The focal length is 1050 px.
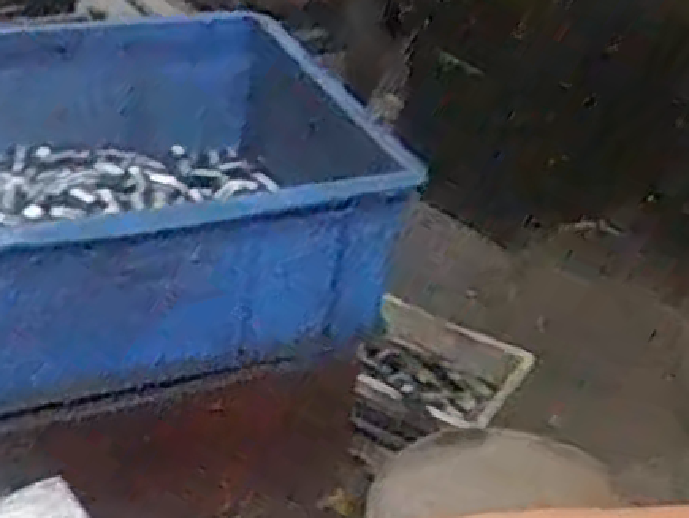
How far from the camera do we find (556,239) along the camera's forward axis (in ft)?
3.152

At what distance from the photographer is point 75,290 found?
0.659m

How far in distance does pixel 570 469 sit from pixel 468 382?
302 millimetres

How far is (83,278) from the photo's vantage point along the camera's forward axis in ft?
2.153

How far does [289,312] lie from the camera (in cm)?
74.8

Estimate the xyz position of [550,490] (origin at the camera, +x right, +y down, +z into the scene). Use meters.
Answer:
(0.140, 0.158, 0.718)

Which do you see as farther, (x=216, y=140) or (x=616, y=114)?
(x=216, y=140)

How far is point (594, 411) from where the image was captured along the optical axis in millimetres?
1054

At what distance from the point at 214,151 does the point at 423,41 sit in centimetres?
20.7

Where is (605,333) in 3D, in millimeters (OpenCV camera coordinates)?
(248, 71, 1010)

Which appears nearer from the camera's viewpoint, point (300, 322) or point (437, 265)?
point (300, 322)

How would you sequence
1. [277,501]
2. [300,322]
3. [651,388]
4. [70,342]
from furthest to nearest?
1. [651,388]
2. [277,501]
3. [300,322]
4. [70,342]

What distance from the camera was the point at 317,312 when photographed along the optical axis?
30.03 inches

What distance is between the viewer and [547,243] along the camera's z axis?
97.0 cm

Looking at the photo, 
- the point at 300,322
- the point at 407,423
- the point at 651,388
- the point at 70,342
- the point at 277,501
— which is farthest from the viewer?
the point at 651,388

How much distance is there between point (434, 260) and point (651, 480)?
0.329 metres

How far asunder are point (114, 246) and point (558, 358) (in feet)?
1.726

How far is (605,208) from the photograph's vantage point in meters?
0.932

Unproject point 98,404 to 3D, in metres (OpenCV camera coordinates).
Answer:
(-0.170, 0.101, 0.718)

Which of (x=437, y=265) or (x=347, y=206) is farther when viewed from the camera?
(x=437, y=265)

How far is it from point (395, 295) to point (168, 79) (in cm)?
30.1

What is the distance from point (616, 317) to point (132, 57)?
1.652 feet

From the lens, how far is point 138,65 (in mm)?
892
